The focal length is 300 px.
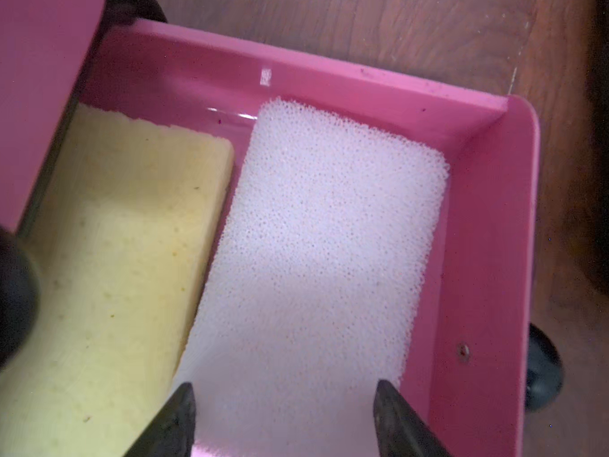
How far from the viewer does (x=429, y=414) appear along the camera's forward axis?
0.132 m

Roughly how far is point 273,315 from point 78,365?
7.1 centimetres

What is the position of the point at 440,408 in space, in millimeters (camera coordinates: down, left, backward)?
(68, -55, -127)

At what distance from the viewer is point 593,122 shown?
0.522 feet

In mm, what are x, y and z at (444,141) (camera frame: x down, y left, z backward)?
(-37, -62, -140)

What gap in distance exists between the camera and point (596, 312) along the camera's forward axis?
0.475ft

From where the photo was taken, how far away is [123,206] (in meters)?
0.111

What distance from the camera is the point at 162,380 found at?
104mm

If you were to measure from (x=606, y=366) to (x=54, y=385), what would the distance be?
22.4cm

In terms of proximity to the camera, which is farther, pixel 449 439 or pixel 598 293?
pixel 598 293

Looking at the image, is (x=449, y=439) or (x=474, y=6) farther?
(x=474, y=6)

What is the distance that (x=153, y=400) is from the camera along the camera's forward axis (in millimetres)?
103

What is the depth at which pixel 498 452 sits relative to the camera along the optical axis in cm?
9.7

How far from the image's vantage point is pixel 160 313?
108mm

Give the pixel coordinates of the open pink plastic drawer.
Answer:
[486, 244]

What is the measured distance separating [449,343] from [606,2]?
171 mm

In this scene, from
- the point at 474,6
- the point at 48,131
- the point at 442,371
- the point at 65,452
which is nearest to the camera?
the point at 48,131

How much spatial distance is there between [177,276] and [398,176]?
9.6 cm
